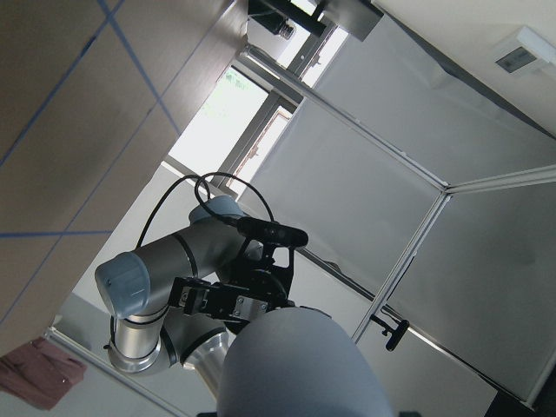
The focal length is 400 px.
Can you tell me which is farther away, the spot at <211, 221> or the spot at <451, 121>?

spot at <451, 121>

From this vantage point, how far off is the spot at <338, 76>, in meters?

2.78

distance from camera to the spot at <366, 93>, in meters?

2.79

What's the camera's distance to the spot at <529, 254>, in meters?

2.77

depth from camera for the spot at <475, 231>
Report lengths in meters.

2.74

